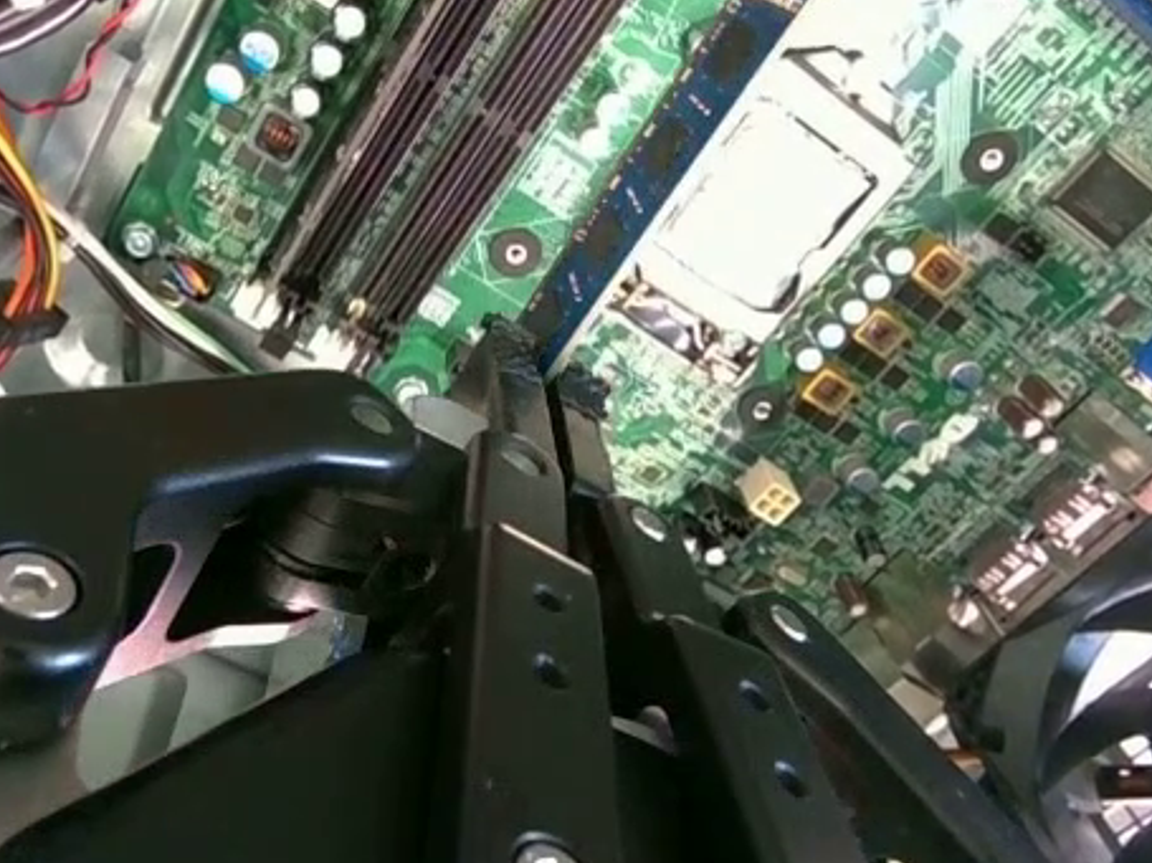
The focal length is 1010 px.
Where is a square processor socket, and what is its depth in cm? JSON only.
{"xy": [786, 188], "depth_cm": 21.5}
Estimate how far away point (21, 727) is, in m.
0.070
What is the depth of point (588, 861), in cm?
6.6
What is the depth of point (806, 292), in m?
0.228
